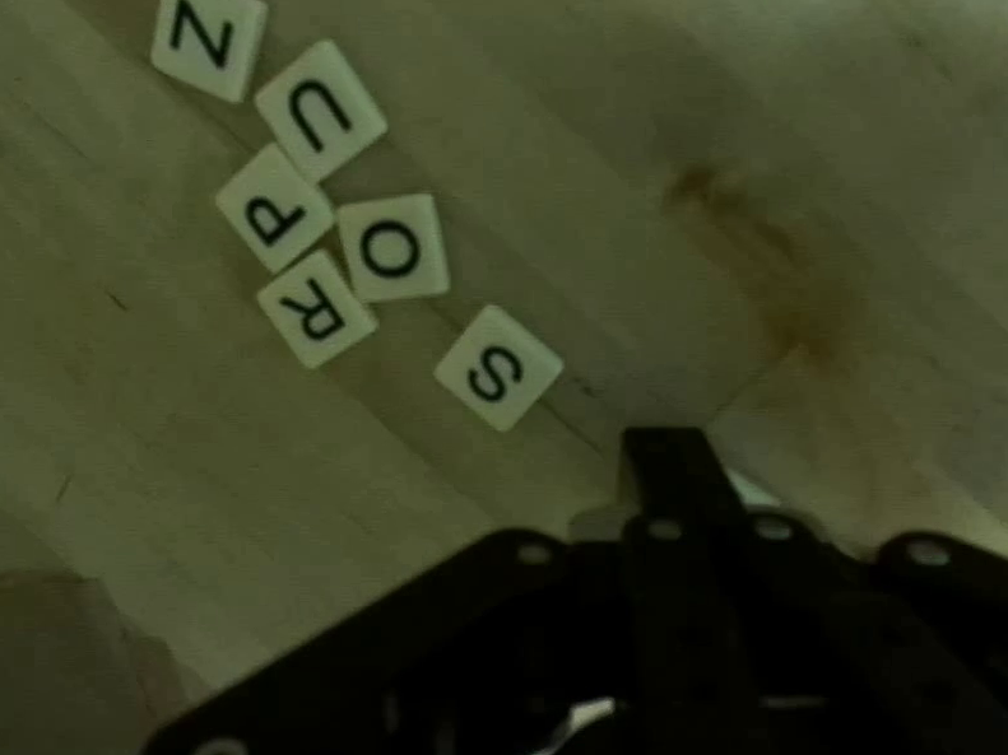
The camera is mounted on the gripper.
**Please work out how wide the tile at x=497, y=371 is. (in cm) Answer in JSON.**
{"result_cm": 1.9}

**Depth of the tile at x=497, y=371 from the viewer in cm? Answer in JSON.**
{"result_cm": 17.7}

